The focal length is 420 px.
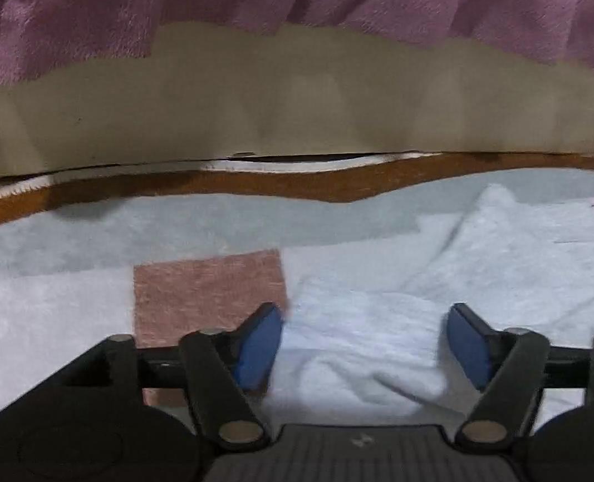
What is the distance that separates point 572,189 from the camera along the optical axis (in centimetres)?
22.6

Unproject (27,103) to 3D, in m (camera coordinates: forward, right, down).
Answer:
(0.171, -0.140, -0.065)

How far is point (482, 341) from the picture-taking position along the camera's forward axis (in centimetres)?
10.5

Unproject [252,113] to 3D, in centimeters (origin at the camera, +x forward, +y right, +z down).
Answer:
(19.9, -2.3, -6.2)

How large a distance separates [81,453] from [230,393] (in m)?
0.03

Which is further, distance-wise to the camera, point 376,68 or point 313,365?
point 376,68

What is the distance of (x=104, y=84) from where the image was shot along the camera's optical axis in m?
0.17

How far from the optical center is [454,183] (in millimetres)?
220

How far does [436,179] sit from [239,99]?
114 millimetres

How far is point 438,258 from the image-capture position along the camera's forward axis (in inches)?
7.46

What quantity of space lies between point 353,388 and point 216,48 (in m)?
0.15

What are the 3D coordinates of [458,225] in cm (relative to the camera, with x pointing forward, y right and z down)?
(20.3, 8.3, -0.8)

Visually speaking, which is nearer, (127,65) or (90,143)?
(127,65)

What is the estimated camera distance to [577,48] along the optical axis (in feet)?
0.56

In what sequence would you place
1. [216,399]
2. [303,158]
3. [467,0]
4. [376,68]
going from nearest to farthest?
[216,399], [467,0], [376,68], [303,158]

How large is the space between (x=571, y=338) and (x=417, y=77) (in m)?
0.15

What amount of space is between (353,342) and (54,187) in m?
0.17

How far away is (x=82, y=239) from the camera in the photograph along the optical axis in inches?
7.21

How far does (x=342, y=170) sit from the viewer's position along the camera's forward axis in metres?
0.22

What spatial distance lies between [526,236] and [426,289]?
0.235 feet

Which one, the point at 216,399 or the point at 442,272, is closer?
the point at 216,399

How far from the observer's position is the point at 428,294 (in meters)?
0.18

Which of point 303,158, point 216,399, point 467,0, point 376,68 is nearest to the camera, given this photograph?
point 216,399
